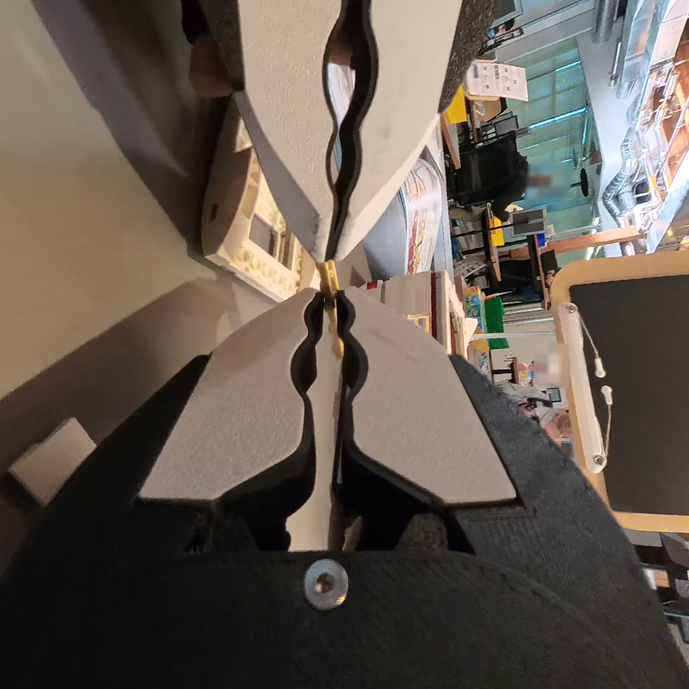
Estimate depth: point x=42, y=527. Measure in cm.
6.1 centimetres
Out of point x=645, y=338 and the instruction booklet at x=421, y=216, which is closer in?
The instruction booklet at x=421, y=216
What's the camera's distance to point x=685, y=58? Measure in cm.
455.1 centimetres
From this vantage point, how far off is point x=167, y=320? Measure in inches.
5.3 inches
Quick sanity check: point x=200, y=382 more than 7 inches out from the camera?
No
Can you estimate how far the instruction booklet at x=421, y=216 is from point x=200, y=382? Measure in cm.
27.9 centimetres
